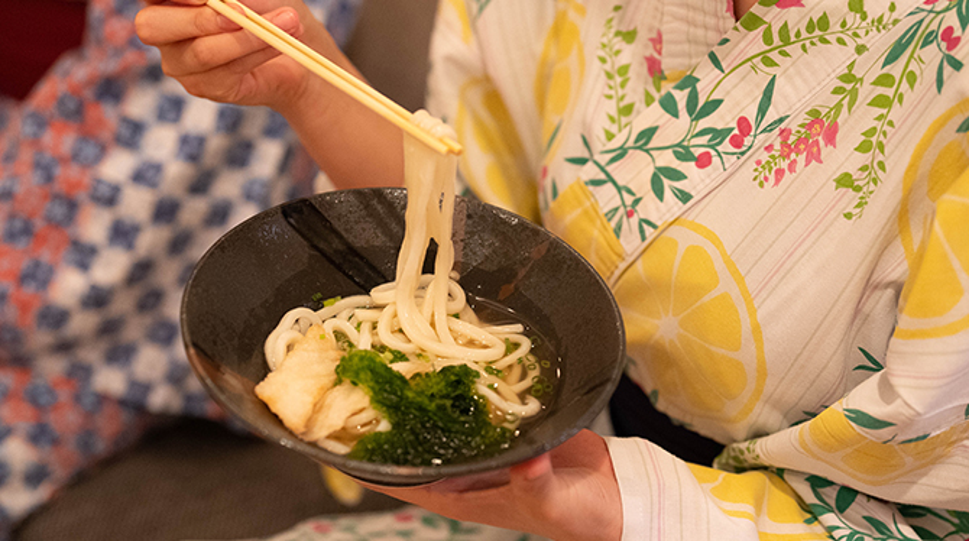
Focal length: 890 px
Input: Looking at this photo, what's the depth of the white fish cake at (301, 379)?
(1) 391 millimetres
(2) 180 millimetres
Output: (1)
